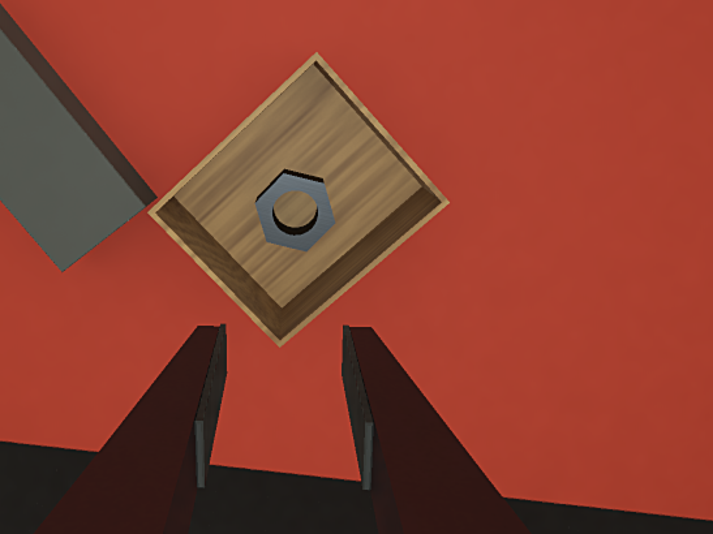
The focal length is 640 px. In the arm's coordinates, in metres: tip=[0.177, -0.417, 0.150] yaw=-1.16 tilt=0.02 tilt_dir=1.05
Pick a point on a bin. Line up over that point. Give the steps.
Bin: pixel (310, 147)
Where the gripper would land: (290, 183)
Gap right in the image ~ 0.010 m
Gap up in the image ~ 0.016 m
Image right, in the arm's axes = (cos(yaw), sin(yaw)) = (cos(-1.16), sin(-1.16)) = (0.399, -0.917)
Image up, in the arm's axes = (-sin(yaw), cos(yaw)) = (0.917, 0.399)
Move = gap right * image right + gap up * image up = 0.010 * (0.399, -0.917) + 0.016 * (0.917, 0.399) = (0.019, -0.003) m
Target = tip + move = (0.177, -0.417) + (0.019, -0.003) = (0.196, -0.420) m
Length of the move = sqrt(0.019**2 + (-0.003)**2) = 0.019 m
Lined up before moving (within 0.02 m)? 0.019 < 0.02, so yes
